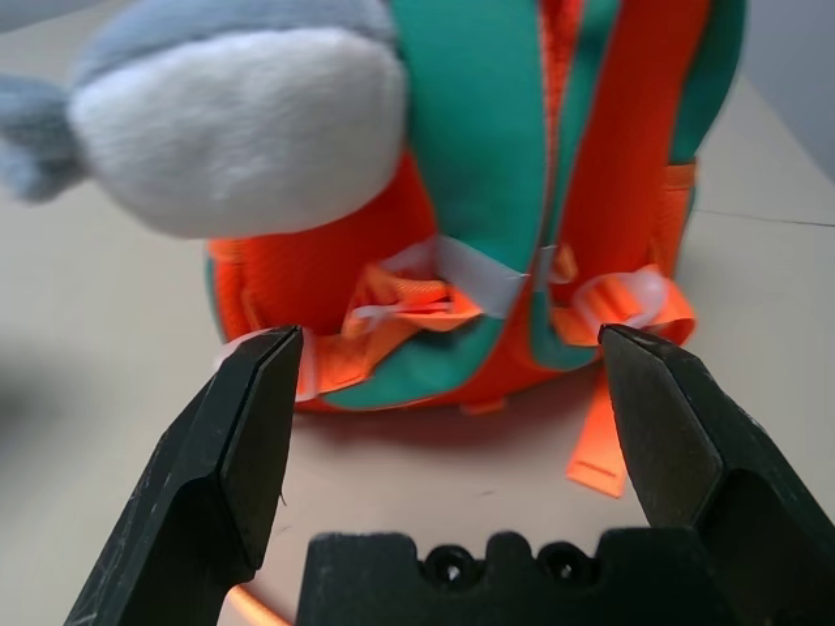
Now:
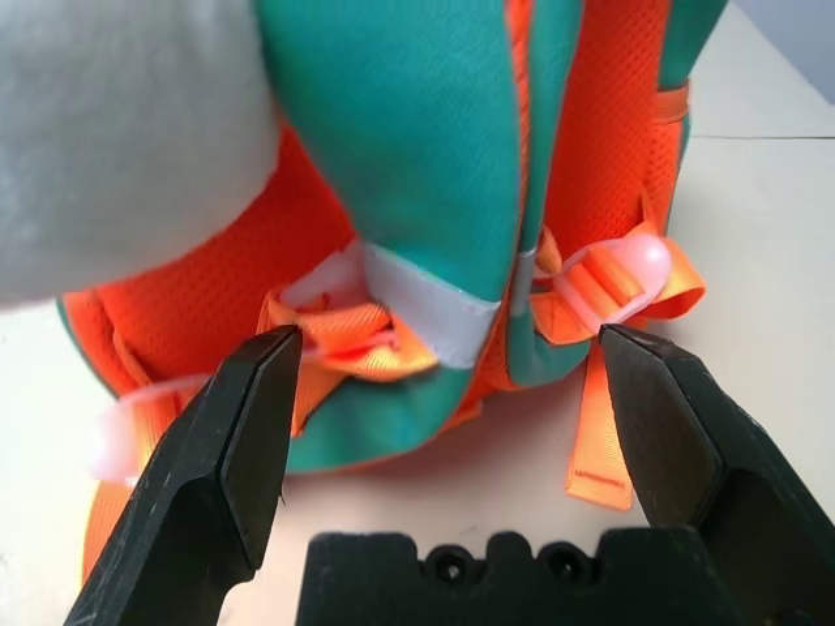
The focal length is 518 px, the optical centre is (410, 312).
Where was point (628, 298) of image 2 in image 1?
[629, 315]
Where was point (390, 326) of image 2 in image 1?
[446, 299]
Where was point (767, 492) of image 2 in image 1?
on the gripper
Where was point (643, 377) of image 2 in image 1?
on the gripper
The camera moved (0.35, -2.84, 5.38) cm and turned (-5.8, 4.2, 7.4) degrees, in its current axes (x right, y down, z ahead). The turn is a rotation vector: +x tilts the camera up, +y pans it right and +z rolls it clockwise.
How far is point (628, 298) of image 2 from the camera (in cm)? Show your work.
Match in image 1: (629, 315)
Lens distortion: small
Corrected for the turn = (629, 315) rotated by (5.8, -4.2, -7.4) degrees = (582, 238)
Parallax in y = 238 - 298 = -60 px
Pixels from centre = 238 - 312 = -74 px
Depth = (focal length * move down - pixels from centre * move ahead) / parallax = (518 * (-2.84) - (-74) * 5.38) / (-60) = (-1471.12 - (-398.12)) / (-60) = -1073 / (-60) = 17.9 cm
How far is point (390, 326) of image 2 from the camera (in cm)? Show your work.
Match in image 1: (446, 299)
Lens distortion: small
Corrected for the turn = (446, 299) rotated by (5.8, -4.2, -7.4) degrees = (403, 244)
Parallax in y = 244 - 326 = -82 px
Pixels from centre = 244 - 312 = -68 px
Depth = (focal length * move down - pixels from centre * move ahead) / parallax = (518 * (-2.84) - (-68) * 5.38) / (-82) = (-1471.12 - (-365.84)) / (-82) = -1105.28 / (-82) = 13.5 cm
